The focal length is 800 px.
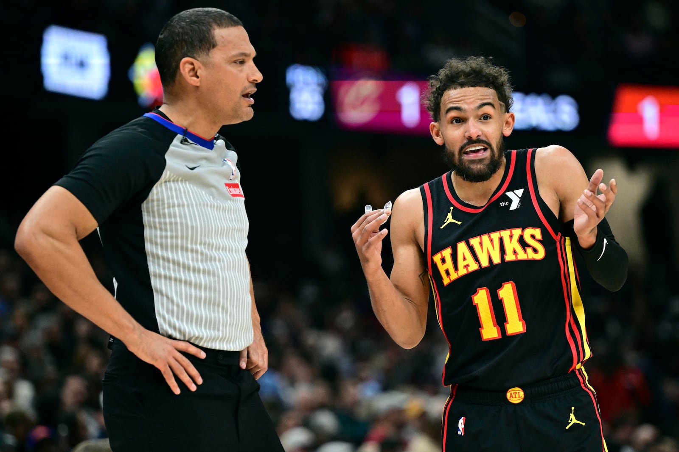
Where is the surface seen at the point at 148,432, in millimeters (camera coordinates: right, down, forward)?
(-681, 737, 2844)

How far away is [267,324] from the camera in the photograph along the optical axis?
13.1 m

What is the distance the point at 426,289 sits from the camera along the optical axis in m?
3.97

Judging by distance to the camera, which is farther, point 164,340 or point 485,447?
point 485,447

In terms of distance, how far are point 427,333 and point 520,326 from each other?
11151 mm

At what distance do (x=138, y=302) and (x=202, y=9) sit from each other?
3.95ft

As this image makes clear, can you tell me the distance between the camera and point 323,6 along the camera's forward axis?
16141 mm

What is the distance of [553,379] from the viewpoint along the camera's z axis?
3502mm

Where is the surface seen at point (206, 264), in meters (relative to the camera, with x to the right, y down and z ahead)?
(-0.49, 0.14, 2.92)

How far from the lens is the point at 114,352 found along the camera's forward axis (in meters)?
2.94

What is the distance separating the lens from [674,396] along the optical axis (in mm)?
12328

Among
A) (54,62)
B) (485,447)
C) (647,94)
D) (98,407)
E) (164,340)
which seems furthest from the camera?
(647,94)

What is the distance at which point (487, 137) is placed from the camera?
369 cm

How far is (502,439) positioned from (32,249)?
6.82 ft

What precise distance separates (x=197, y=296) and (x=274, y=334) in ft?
31.1

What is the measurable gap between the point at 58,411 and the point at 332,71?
7.83 metres

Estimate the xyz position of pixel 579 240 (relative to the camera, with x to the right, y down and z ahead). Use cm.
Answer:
(105, 6, 350)

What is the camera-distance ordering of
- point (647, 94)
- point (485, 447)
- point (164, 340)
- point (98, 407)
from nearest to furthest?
point (164, 340), point (485, 447), point (98, 407), point (647, 94)

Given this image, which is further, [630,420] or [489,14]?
[489,14]

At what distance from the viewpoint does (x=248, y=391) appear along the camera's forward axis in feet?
10.1

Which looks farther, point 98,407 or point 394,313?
point 98,407

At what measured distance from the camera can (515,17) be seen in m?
20.1

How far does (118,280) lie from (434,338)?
1141cm
